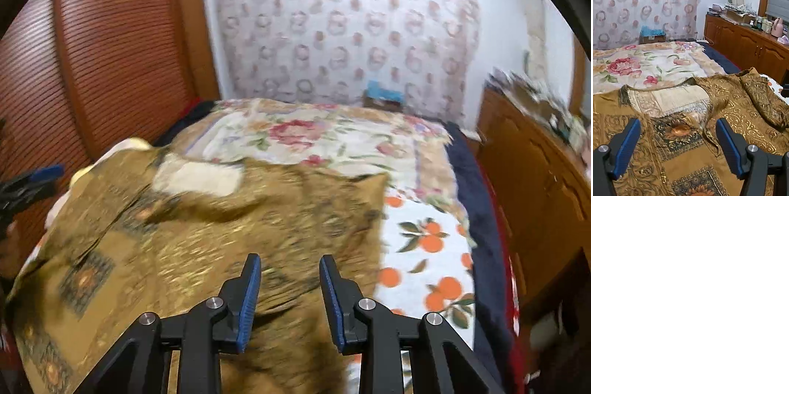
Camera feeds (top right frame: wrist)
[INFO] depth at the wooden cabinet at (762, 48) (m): 1.301
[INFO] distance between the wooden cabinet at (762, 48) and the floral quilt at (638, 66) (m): 1.236
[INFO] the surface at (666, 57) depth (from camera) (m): 1.101
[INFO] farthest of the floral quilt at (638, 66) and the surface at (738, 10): surface at (738, 10)
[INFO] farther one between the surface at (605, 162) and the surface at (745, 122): surface at (745, 122)
